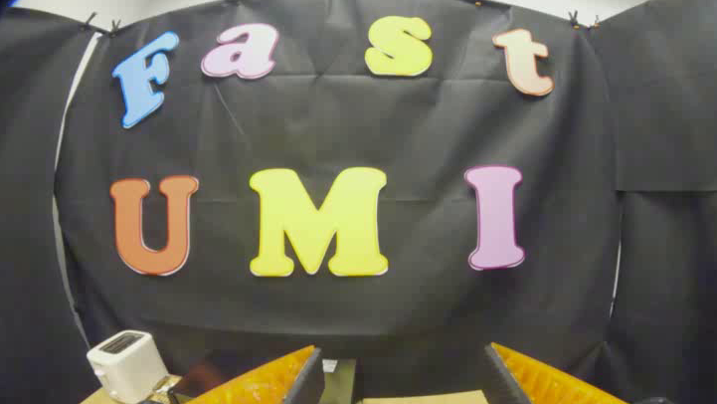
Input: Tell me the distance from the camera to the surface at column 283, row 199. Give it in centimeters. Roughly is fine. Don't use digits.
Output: Eighty-three centimetres.
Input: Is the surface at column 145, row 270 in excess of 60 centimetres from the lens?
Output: Yes.
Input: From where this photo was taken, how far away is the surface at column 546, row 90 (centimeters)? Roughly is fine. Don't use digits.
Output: Eighty-two centimetres.
